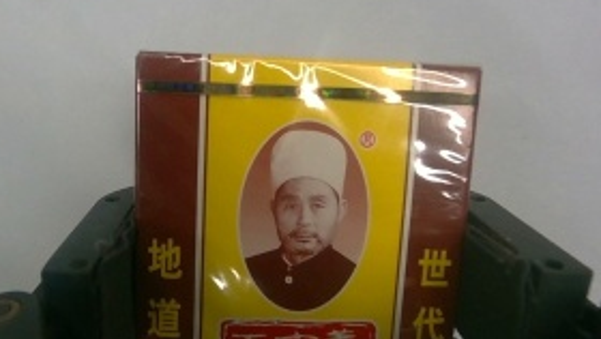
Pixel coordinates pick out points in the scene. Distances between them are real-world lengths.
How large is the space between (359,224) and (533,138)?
75 millimetres

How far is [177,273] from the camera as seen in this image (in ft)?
0.26

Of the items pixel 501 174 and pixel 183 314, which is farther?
pixel 501 174

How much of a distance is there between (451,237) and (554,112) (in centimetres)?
7.1

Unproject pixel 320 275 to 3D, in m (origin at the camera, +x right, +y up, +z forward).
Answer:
(0.003, -0.019, 0.082)

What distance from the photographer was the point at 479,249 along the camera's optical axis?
3.18 inches

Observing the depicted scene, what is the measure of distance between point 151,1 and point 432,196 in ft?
0.32

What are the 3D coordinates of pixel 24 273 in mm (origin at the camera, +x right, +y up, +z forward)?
(-77, -29, 122)

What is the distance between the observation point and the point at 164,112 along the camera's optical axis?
0.08 metres

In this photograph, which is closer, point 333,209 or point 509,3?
point 333,209

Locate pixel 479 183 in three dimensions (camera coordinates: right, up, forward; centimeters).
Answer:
(4.8, -0.4, 13.1)

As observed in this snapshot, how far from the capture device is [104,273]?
66mm

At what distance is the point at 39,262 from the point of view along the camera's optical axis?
0.12 meters

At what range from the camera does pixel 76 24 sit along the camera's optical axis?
5.09 inches

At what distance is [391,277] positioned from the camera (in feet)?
0.27

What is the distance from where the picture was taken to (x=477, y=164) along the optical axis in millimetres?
131

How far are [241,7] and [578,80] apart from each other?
94 mm

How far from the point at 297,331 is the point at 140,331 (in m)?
0.03

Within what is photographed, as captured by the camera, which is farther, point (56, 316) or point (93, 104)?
point (93, 104)

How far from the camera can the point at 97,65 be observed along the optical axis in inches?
5.07
